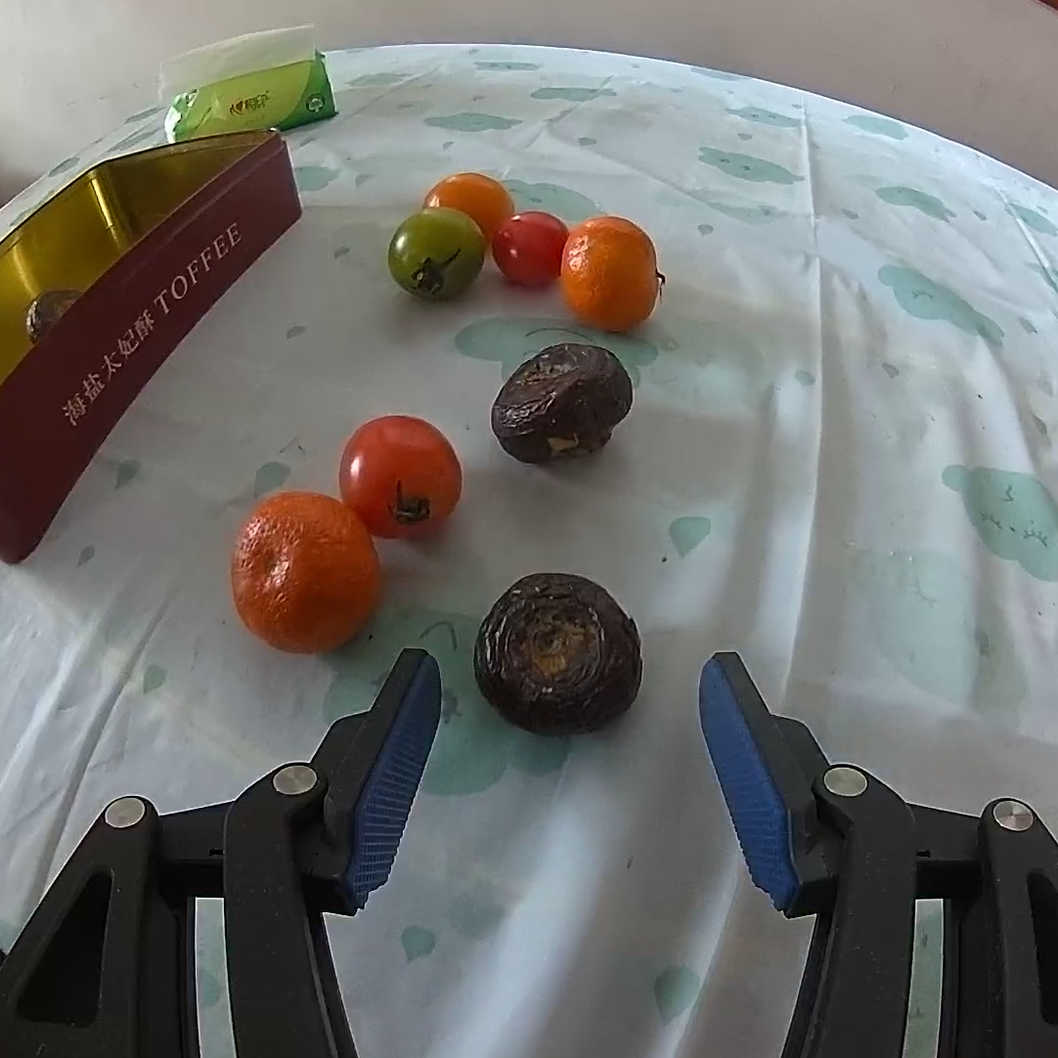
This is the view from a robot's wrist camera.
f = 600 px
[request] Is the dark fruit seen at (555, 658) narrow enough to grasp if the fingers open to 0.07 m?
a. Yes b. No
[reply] a.
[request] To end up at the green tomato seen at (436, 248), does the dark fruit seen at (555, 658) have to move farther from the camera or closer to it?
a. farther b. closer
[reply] a.
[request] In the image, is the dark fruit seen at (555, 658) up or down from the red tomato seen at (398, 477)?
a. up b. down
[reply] b.
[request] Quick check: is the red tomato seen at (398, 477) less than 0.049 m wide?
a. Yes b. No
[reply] a.
